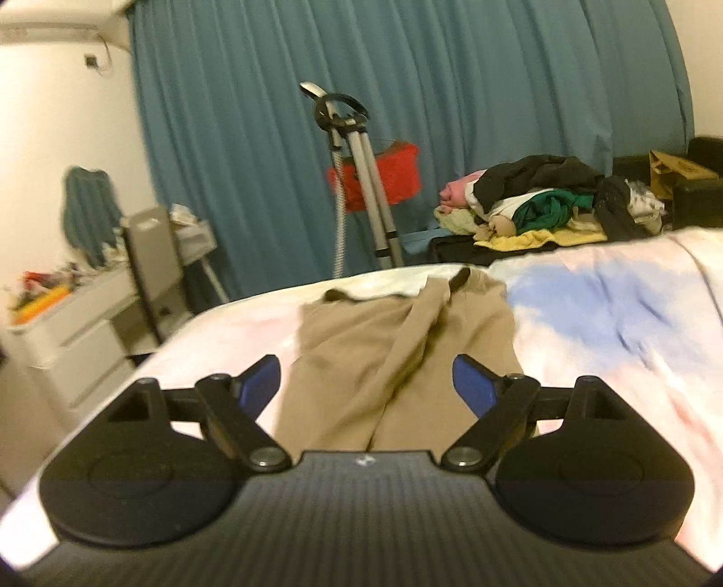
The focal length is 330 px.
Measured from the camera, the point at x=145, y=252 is 108.6 centimeters away.
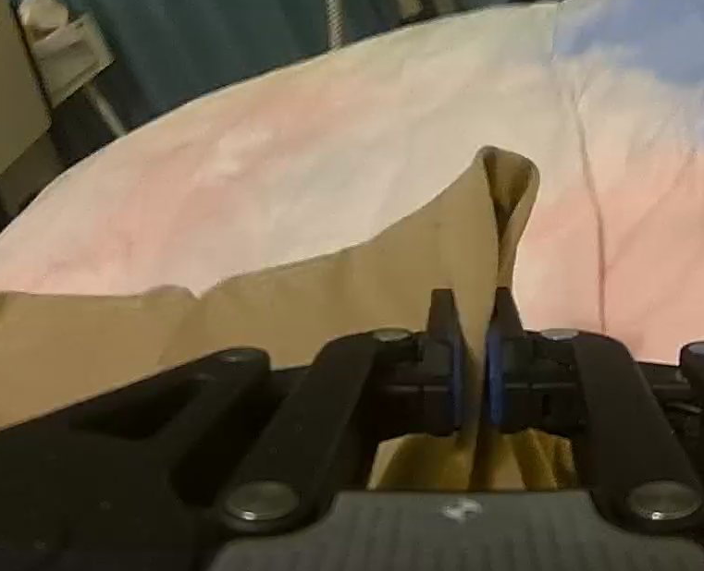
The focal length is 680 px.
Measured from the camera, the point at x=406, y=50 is 55.3 centimeters away.
